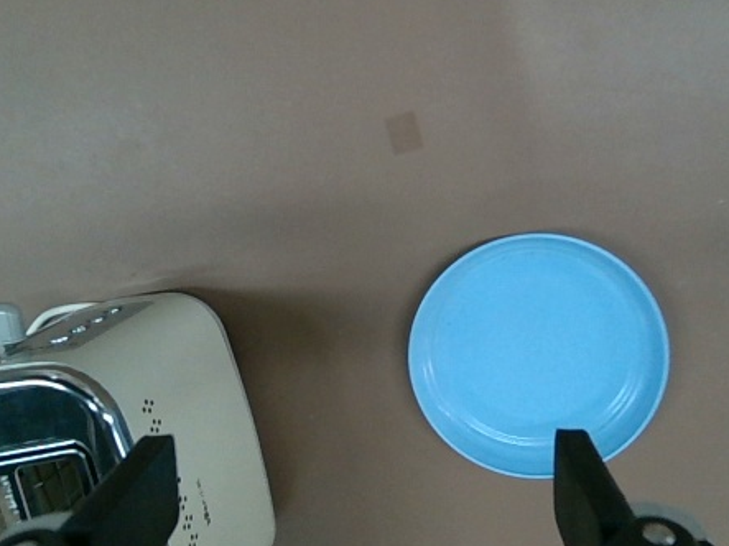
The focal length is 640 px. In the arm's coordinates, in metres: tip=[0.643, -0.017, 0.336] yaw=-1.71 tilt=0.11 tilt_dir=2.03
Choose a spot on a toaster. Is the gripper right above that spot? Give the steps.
Toaster: at (114, 372)
Going straight down, the gripper lands at: (436, 219)
Gap right in the image: about -0.184 m
Gap up in the image: about -0.064 m
Image right, in the arm's axes = (cos(yaw), sin(yaw)) = (cos(-1.71), sin(-1.71)) = (-0.139, -0.990)
Image up, in the arm's axes = (-sin(yaw), cos(yaw)) = (0.990, -0.139)
Move = gap right * image right + gap up * image up = -0.184 * (-0.139, -0.990) + (-0.064) * (0.990, -0.139) = (-0.038, 0.191) m
Target = tip + move = (0.643, -0.017) + (-0.038, 0.191) = (0.605, 0.174) m
Length of the move = sqrt((-0.038)^2 + 0.191^2) = 0.195 m
Lined up (within 0.02 m)? 0.195 >= 0.02, so no
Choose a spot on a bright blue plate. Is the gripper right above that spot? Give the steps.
Bright blue plate: at (538, 339)
Going straight down, the gripper lands at: (436, 219)
Gap right in the image: about 0.080 m
Gap up in the image: about -0.095 m
Image right, in the arm's axes = (cos(yaw), sin(yaw)) = (cos(-1.71), sin(-1.71)) = (-0.139, -0.990)
Image up, in the arm's axes = (-sin(yaw), cos(yaw)) = (0.990, -0.139)
Move = gap right * image right + gap up * image up = 0.080 * (-0.139, -0.990) + (-0.095) * (0.990, -0.139) = (-0.105, -0.066) m
Target = tip + move = (0.643, -0.017) + (-0.105, -0.066) = (0.538, -0.083) m
Length of the move = sqrt((-0.105)^2 + (-0.066)^2) = 0.124 m
Lined up (within 0.02 m)? 0.124 >= 0.02, so no
